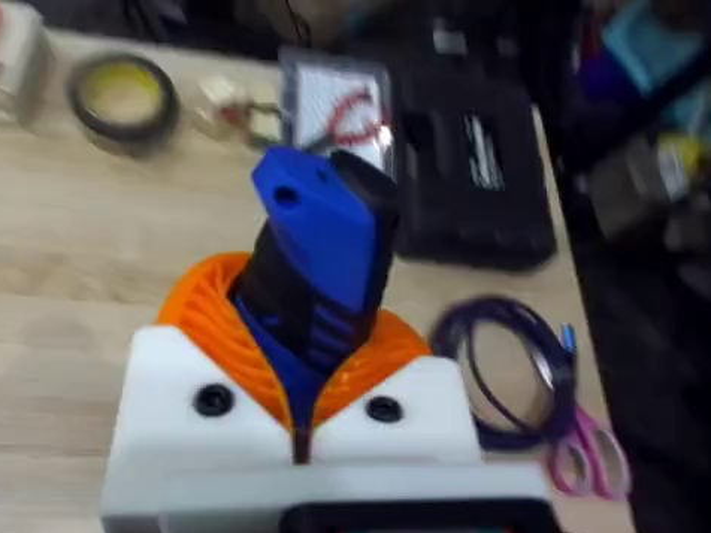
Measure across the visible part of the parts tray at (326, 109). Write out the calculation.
Actual span ≈ 12.9 cm
Edge pixels: (281, 113), (391, 111)
Span in pixels = √((391 − 281)² + (113 − 111)²) = 110 px
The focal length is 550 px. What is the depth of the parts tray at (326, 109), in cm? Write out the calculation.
Distance from the camera = focal length × actual span / span in pixels = 550 × 12.9 / 110 = 64.5 cm
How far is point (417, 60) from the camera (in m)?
1.913
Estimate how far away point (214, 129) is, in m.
0.585
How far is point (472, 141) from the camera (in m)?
0.606
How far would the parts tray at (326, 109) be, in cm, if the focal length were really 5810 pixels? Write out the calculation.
Distance from the camera = focal length × actual span / span in pixels = 5810 × 12.9 / 110 = 681.4 cm
